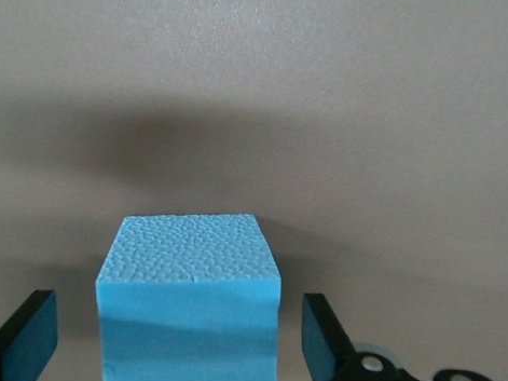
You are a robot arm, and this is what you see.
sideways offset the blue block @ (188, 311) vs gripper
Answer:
Right: 5 millimeters.
